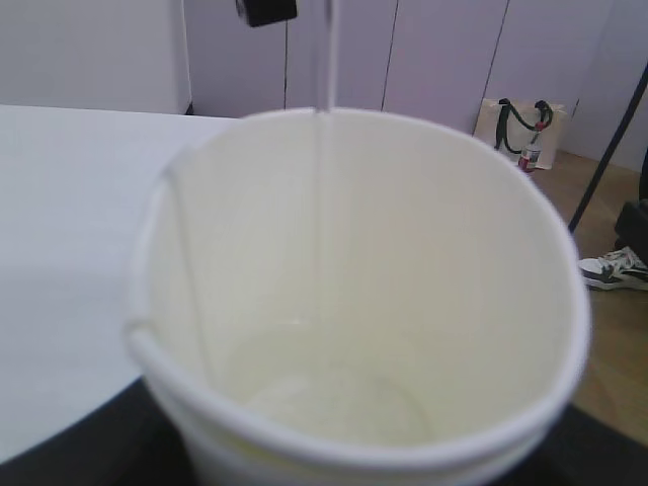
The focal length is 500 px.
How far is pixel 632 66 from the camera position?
171.5 cm

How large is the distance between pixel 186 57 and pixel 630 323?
1456 mm

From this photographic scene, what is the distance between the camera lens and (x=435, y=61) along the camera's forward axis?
1635mm

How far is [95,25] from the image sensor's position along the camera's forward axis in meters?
0.938

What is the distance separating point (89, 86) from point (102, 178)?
2.170 ft

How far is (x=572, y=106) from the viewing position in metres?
1.782

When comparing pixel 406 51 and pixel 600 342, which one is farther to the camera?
pixel 406 51

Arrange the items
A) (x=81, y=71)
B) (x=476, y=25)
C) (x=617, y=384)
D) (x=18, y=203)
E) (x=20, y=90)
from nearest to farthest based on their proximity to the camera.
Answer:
(x=18, y=203) < (x=20, y=90) < (x=81, y=71) < (x=617, y=384) < (x=476, y=25)

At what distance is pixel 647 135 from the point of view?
186.5 centimetres

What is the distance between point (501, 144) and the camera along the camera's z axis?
6.003 feet

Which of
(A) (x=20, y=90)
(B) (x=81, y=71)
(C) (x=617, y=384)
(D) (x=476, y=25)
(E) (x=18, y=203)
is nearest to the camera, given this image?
(E) (x=18, y=203)

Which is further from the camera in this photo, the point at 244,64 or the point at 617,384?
the point at 244,64

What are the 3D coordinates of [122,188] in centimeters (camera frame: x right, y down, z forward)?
(-14.5, -2.7, 36.1)

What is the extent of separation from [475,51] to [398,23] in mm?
279

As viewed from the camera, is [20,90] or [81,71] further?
[81,71]

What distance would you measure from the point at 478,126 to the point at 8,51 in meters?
1.487

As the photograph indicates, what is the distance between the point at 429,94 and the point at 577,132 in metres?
0.606

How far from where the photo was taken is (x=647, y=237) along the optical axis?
304mm

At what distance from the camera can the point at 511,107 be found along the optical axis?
175.5cm

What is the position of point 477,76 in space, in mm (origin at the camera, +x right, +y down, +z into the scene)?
(515, -504, 1683)

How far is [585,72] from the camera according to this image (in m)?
1.718

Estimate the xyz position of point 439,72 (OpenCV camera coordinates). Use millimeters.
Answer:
(384, -511, 1659)

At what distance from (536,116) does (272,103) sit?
938 mm
